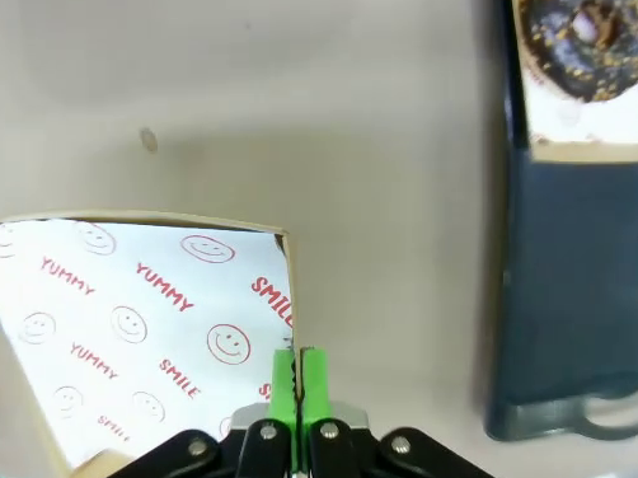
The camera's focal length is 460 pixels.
- In this picture, how far from the camera is the empty paper-lined box at <139, 320>?
A. 149 millimetres B. 286 millimetres C. 78 millimetres D. 41 millimetres
- A
- depth from camera for the surface at <216, 294>
A. 141 millimetres B. 663 millimetres C. 306 millimetres
- A
- How far does the surface at <534, 340> lie from the point of view of this shot?
A. 485 millimetres B. 315 millimetres C. 748 millimetres
- B
- What is the distance between the camera and the dark chocolate donut at <586, 9>?
A. 415 millimetres B. 808 millimetres C. 213 millimetres
- C
- what is distance between the dark chocolate donut at <586, 9> and the empty paper-lined box at <139, 320>
A. 1102 millimetres B. 141 millimetres C. 280 millimetres D. 555 millimetres
- C
